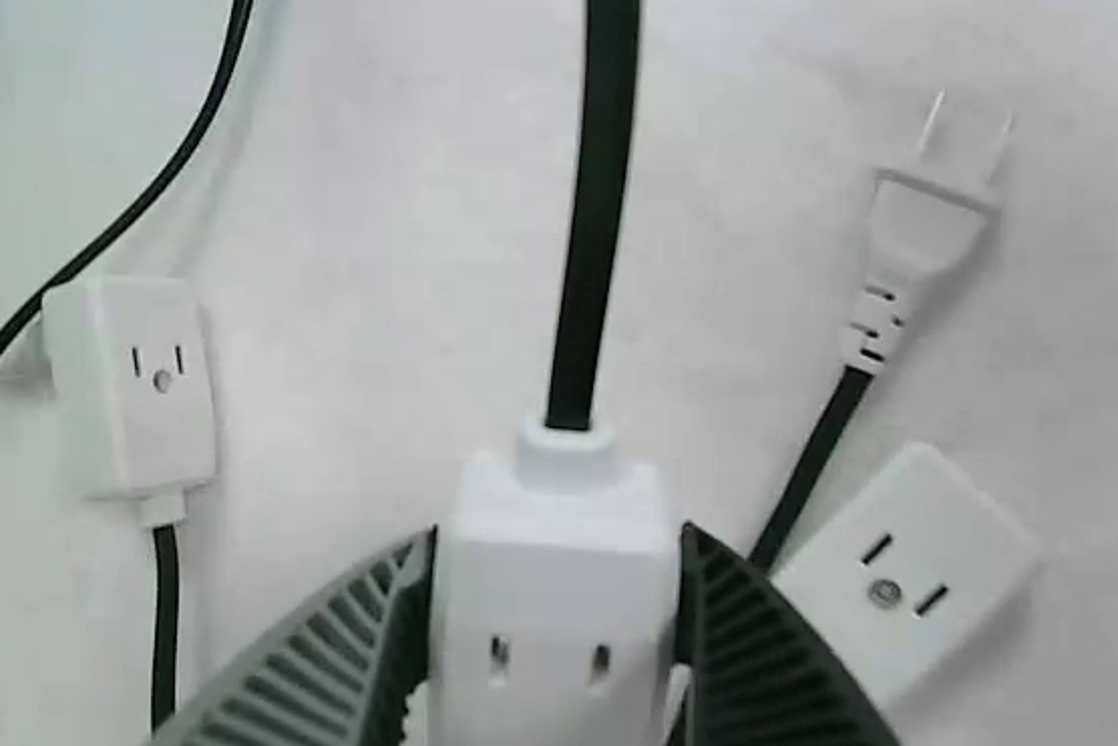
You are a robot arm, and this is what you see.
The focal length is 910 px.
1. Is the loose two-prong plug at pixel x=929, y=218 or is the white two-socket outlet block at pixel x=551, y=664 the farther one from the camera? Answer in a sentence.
When the loose two-prong plug at pixel x=929, y=218 and the white two-socket outlet block at pixel x=551, y=664 are compared by camera distance, the farther is the loose two-prong plug.
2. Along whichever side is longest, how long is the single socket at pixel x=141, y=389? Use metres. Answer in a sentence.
At its longest, the single socket at pixel x=141, y=389 measures roughly 0.05 metres.
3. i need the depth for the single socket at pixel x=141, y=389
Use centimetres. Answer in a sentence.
The estimated depth of the single socket at pixel x=141, y=389 from the camera is 19 centimetres.
